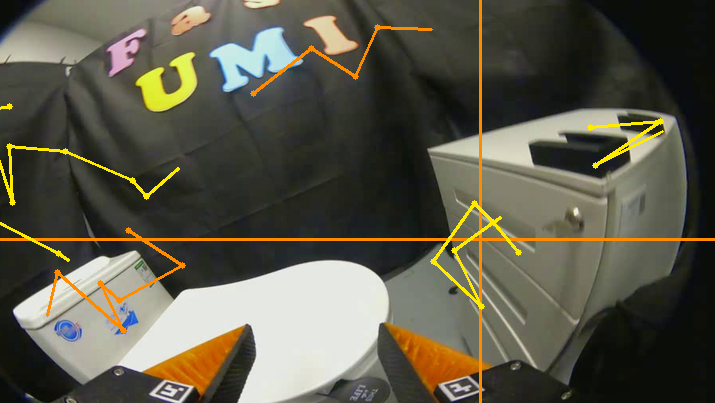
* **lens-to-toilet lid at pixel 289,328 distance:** 29 cm.
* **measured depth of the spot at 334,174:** 105 cm.
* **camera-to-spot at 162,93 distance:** 80 cm.
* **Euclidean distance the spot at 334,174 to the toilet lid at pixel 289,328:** 82 cm.
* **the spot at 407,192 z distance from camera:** 116 cm.
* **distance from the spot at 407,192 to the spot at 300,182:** 48 cm.
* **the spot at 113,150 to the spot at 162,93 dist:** 36 cm.
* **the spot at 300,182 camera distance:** 101 cm.
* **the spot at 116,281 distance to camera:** 30 cm.
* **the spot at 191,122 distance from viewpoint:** 86 cm.
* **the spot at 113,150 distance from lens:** 74 cm.
